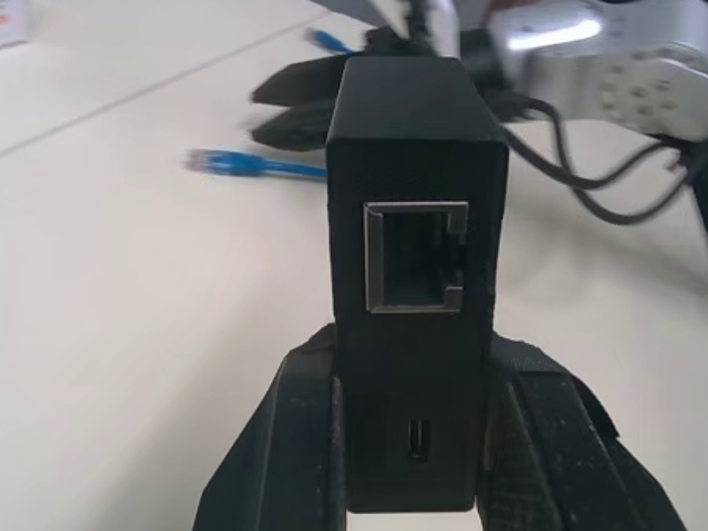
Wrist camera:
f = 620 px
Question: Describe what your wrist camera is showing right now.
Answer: A black rectangular block with a metal-rimmed square socket is held upright between two dark gripper fingers. Behind it, a pale tabletop holds a blue cable with a clear plug on its end. Another robot arm with a dark gripper and black cables is blurred in the upper right.

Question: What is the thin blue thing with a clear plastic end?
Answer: A network cable

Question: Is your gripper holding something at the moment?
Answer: Yes, it is.

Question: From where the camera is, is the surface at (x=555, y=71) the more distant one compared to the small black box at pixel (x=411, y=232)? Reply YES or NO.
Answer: YES.

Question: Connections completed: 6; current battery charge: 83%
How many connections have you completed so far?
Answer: 6 connections

